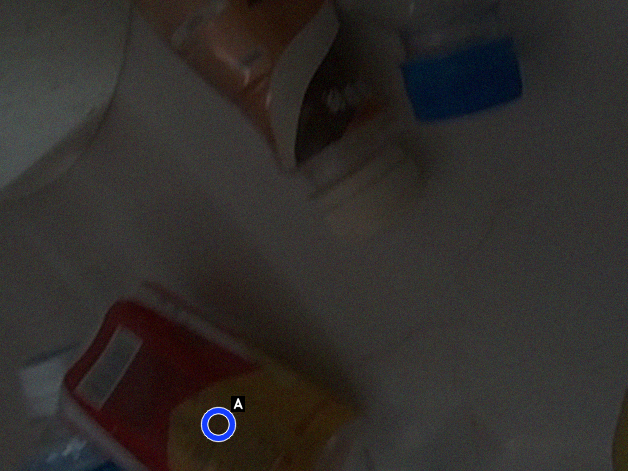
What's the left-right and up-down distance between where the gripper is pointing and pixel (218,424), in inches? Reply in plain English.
Go 0.9 inches left and 4.6 inches down.
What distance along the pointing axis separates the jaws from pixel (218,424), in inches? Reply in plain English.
Roughly 4.3 inches ahead of the tips.
